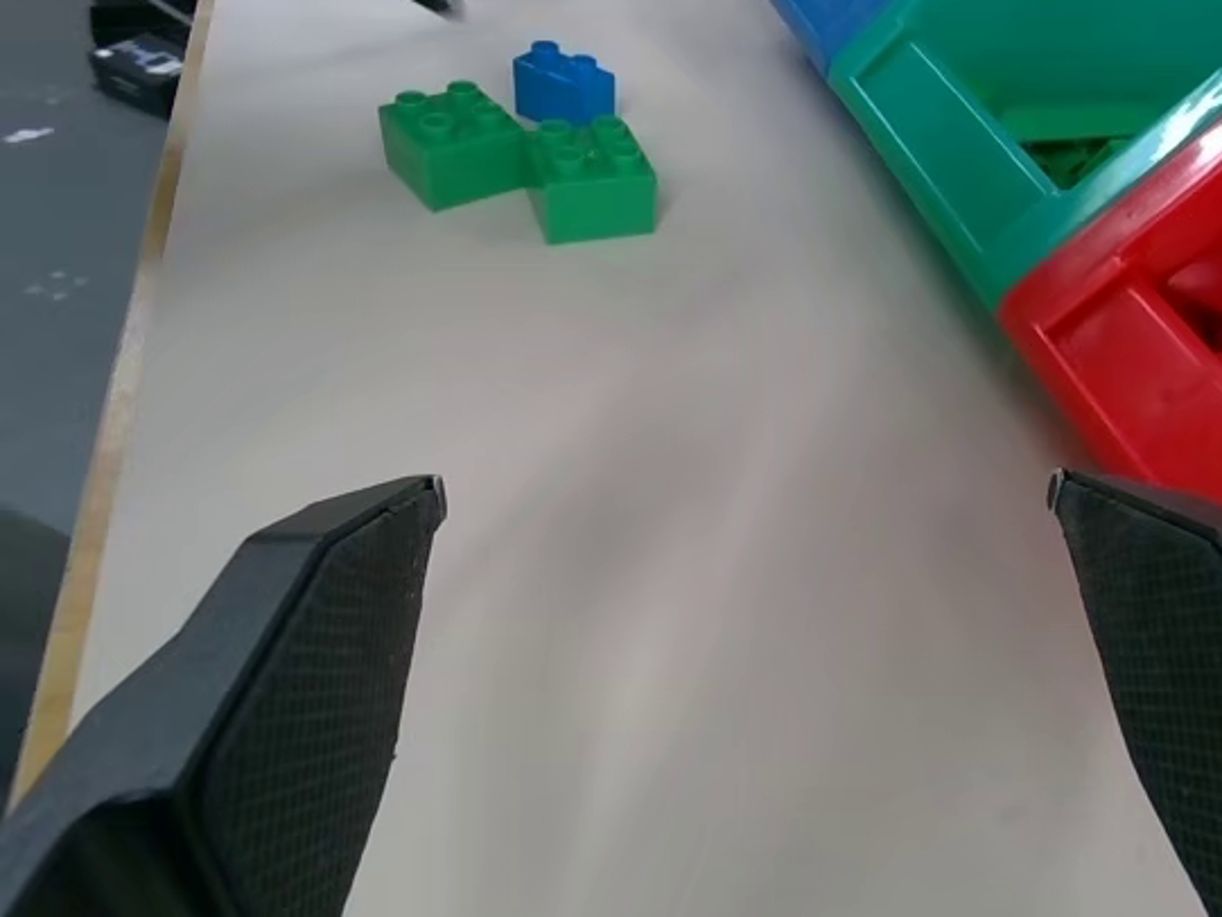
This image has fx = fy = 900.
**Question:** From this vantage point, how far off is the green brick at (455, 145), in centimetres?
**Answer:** 24.7 centimetres or so.

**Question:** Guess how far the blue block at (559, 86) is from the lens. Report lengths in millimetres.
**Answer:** Somewhere near 283 millimetres.

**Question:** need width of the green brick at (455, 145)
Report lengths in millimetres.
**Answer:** Just about 41 millimetres.

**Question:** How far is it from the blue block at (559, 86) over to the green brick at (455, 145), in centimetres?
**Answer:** It's about 5.2 centimetres.

